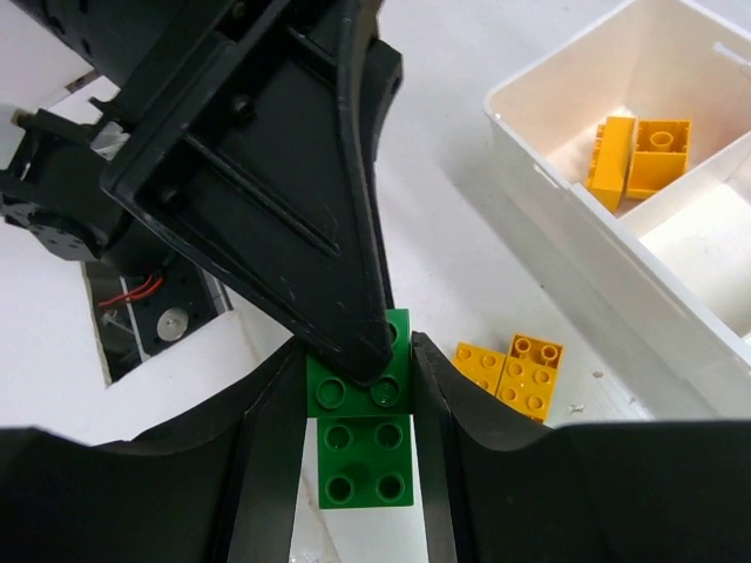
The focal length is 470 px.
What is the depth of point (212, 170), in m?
0.124
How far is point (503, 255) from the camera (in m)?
0.348
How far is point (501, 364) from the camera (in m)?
0.291
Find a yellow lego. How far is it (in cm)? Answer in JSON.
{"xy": [606, 181], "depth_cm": 31.3}
